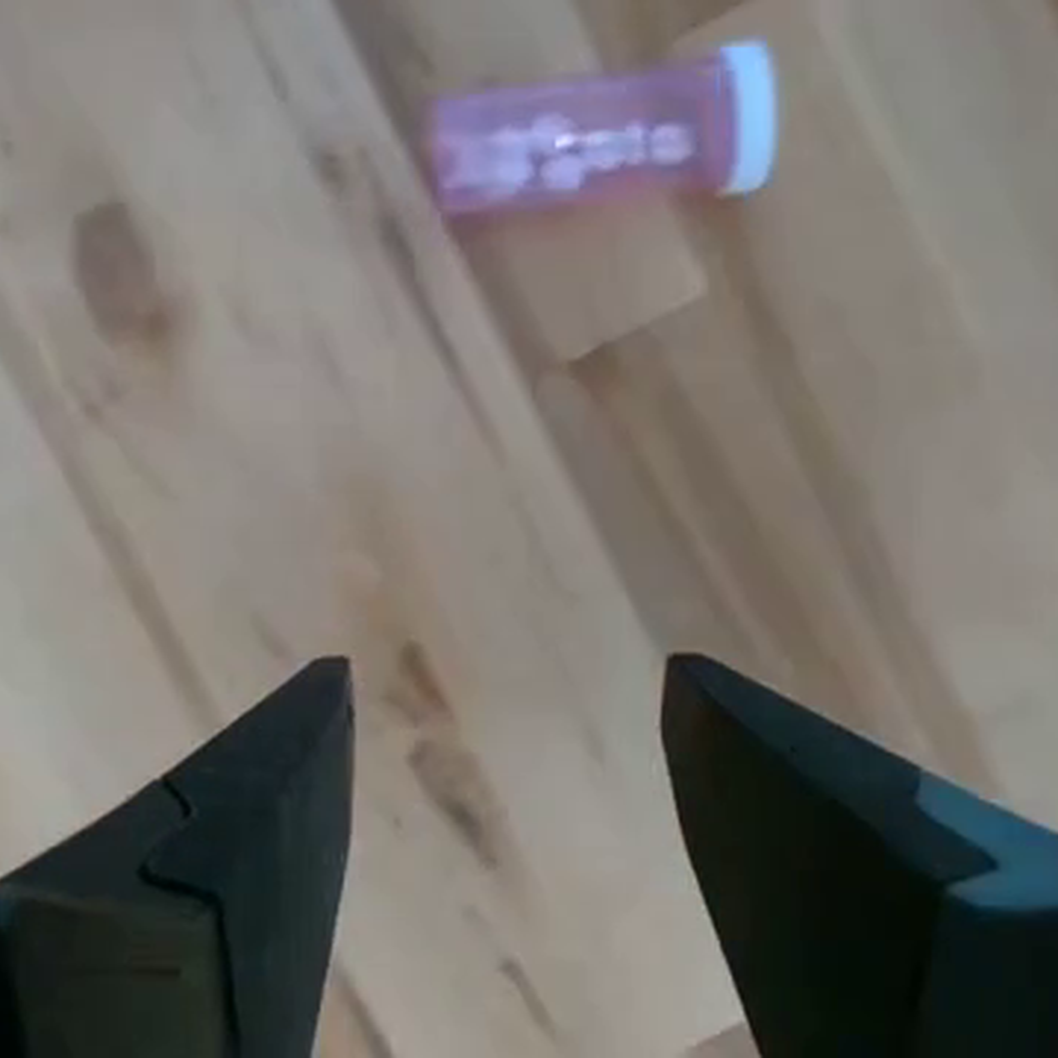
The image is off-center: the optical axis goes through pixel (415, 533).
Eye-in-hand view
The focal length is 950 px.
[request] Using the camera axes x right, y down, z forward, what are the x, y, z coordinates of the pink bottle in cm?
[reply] 4.7, -8.0, 19.1
